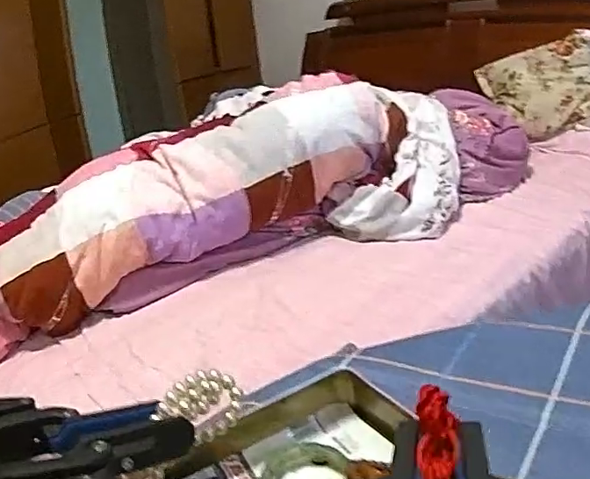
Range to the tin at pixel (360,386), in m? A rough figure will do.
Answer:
approximately 0.38 meters
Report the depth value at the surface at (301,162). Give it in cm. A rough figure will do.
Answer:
approximately 109 centimeters
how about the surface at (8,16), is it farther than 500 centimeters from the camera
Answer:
nope
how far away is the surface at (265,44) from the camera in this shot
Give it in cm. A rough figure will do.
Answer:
approximately 330 centimeters
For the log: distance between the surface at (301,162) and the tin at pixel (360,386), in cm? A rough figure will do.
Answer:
approximately 76 centimeters
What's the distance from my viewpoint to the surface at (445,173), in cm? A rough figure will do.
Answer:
approximately 116 centimeters
